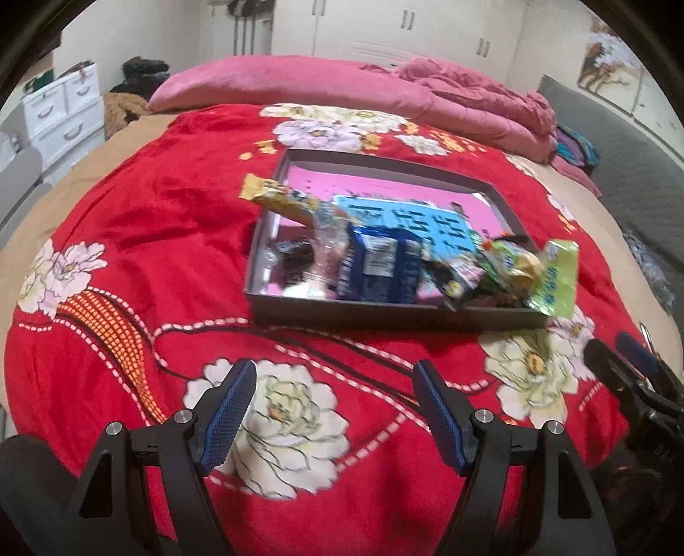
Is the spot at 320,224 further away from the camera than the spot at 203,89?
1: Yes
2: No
2: No
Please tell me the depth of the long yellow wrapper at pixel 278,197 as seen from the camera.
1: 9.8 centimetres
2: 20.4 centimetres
2: 20.4 centimetres
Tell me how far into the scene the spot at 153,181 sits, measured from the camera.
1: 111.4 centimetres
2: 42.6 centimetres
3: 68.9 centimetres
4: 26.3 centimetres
4: 26.3 centimetres
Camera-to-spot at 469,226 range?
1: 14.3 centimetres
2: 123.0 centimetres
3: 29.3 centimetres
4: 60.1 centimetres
3: 29.3 centimetres
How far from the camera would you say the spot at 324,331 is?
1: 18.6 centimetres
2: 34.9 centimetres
1: 18.6 centimetres
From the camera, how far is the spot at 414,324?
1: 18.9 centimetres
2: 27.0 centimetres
1: 18.9 centimetres
